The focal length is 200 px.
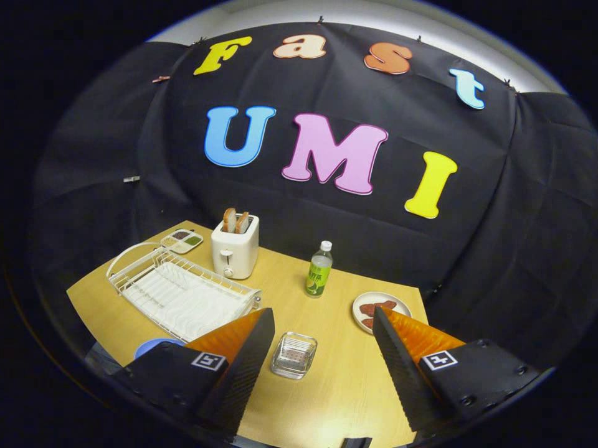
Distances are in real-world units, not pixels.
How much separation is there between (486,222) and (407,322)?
929 mm

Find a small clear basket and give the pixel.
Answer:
(294, 356)

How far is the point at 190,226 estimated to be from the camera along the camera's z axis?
2.912 feet

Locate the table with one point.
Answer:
(335, 398)

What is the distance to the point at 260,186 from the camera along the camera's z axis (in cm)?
79.9

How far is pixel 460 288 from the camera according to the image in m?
0.697

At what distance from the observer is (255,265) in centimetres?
70.5

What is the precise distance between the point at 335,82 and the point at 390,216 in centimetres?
64.5

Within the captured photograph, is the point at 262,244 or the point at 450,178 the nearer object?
the point at 450,178

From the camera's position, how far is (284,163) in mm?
742

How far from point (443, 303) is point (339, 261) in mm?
626

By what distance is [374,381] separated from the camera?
29.8 centimetres

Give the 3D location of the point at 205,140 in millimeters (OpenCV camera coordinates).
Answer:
(-423, -420, 763)

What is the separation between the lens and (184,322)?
393 mm

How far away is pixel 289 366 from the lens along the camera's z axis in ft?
1.093

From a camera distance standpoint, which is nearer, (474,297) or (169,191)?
(474,297)

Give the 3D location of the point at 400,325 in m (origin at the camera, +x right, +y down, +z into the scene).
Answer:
(0.061, 0.073, 0.100)

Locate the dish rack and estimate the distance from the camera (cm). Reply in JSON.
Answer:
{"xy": [182, 292], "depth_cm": 48.9}

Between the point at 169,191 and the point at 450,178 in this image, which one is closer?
the point at 450,178

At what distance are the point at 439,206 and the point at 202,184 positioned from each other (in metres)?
1.026
